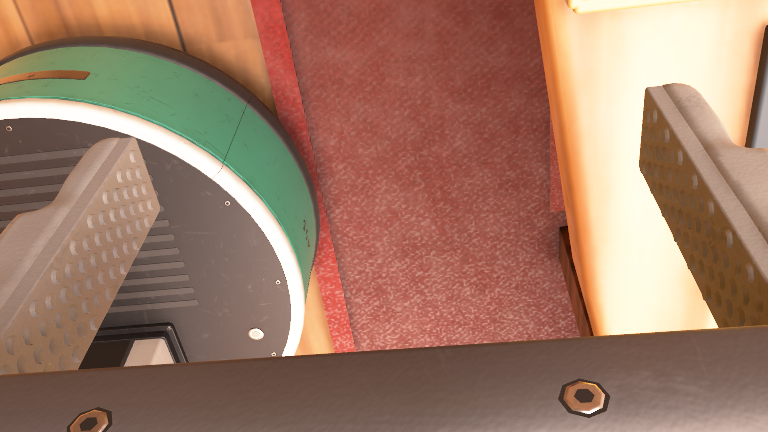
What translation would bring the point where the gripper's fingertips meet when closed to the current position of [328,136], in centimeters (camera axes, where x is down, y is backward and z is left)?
(-10.7, -94.9, 8.5)

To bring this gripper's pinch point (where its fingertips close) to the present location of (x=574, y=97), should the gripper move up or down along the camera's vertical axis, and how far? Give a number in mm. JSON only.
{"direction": "up", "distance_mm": 32}

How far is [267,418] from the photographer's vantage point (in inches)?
2.90

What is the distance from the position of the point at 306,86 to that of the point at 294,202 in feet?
0.60

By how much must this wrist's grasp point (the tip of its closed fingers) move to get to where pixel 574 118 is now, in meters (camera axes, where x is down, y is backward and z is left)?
(-0.024, -0.126, -0.075)

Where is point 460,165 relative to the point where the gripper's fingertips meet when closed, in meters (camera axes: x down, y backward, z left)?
(-0.064, -0.972, -0.118)

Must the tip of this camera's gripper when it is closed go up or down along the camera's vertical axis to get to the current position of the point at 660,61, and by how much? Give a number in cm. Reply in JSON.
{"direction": "up", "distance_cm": 4.3}

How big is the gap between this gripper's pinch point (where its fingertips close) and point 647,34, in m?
0.15

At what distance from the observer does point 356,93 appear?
1.07m

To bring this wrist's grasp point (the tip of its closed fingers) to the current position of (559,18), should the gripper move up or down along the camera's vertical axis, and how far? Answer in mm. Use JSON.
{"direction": "up", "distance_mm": 58}

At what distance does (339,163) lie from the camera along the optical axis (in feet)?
3.74

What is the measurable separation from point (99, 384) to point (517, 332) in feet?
4.27

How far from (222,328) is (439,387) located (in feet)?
3.19

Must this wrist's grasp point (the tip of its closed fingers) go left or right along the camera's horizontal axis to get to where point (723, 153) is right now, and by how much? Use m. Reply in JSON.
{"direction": "right", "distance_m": 0.058}

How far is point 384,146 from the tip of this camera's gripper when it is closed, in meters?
0.96

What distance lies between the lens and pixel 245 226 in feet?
2.98

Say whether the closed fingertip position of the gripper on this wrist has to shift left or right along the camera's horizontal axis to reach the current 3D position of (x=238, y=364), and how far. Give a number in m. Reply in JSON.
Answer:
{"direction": "left", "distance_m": 0.017}

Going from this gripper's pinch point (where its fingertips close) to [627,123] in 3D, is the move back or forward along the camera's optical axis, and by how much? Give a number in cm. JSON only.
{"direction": "forward", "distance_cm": 12.5}

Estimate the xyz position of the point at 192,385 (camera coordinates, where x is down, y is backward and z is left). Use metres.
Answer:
(0.018, -0.079, 0.021)

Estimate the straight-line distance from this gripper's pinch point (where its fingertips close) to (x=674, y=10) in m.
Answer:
0.15
